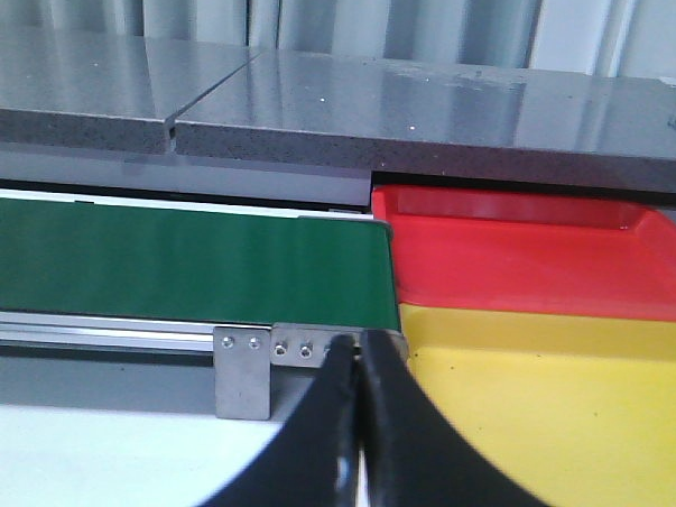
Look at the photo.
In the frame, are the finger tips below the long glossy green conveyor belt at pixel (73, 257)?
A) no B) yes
B
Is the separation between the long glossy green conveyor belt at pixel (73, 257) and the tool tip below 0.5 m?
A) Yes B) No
A
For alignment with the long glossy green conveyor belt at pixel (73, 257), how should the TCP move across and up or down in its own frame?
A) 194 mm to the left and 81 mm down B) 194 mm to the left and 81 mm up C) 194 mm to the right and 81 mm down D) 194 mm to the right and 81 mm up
A
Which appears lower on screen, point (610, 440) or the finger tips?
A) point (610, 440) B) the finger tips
A
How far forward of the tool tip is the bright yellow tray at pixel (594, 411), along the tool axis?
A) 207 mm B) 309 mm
A
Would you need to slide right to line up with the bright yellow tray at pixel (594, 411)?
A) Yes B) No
A
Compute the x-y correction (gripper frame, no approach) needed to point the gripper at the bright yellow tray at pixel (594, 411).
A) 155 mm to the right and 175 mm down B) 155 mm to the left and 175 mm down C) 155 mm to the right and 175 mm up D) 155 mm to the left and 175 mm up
A
